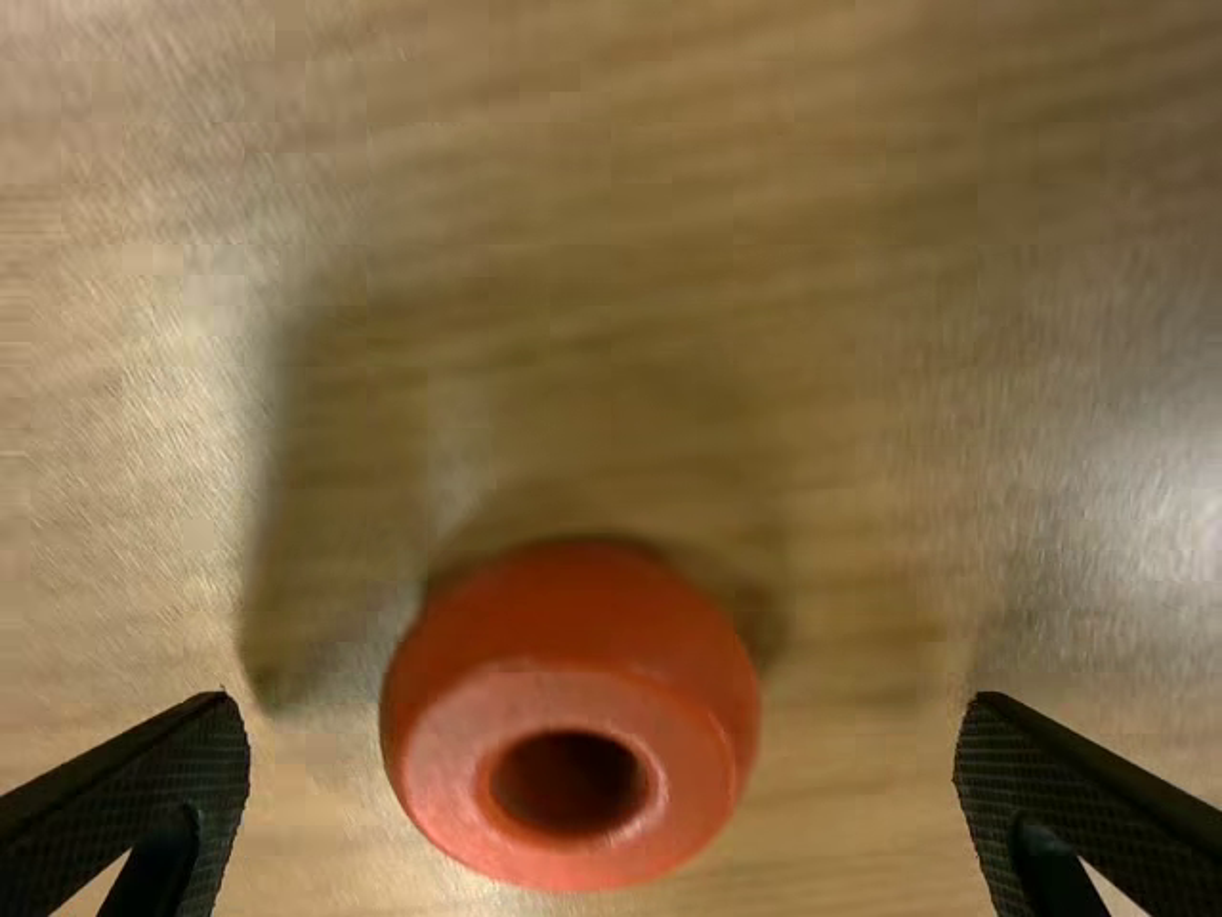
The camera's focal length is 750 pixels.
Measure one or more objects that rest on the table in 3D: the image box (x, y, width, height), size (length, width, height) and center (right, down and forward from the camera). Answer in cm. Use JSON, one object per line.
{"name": "orange ring-shaped object", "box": [382, 541, 378, 349], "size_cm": [3.9, 3.7, 2.1], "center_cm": [-0.6, 2.9, 8.6]}

